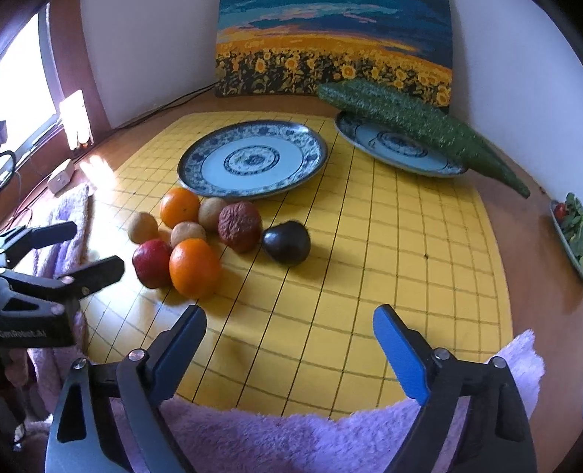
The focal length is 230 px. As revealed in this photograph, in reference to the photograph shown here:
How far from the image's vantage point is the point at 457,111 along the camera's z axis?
0.36 meters

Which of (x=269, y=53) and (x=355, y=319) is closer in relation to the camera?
(x=355, y=319)

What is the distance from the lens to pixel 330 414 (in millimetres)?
89

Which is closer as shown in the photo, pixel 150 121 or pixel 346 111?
pixel 346 111

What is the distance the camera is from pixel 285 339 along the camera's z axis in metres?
0.12

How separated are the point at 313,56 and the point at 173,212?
40.0 cm

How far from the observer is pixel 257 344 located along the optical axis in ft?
0.38

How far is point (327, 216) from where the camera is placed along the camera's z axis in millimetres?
173

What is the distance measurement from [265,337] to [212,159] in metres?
0.19

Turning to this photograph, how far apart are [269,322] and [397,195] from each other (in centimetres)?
15.4

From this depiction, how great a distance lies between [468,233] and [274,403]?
0.662 ft

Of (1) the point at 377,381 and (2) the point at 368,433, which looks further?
(1) the point at 377,381

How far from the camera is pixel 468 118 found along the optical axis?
1.151 ft

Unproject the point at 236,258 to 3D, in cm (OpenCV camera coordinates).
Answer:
(-3.7, 1.5, 15.1)

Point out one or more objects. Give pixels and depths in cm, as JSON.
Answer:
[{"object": "kiwi", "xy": [188, 234], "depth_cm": 13.7}, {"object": "bitter gourd", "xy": [412, 117], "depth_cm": 20.4}, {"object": "dark avocado", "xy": [286, 242], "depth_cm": 13.1}, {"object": "red apple", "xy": [151, 263], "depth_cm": 11.9}, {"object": "blue-patterned plate", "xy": [312, 158], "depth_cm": 21.2}, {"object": "yellow grid mat", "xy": [383, 277], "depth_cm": 14.0}]

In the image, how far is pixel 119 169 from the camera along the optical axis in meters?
0.24

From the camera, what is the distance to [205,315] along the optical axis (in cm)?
10.4

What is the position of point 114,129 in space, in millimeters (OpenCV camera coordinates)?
(-424, -261, 381)
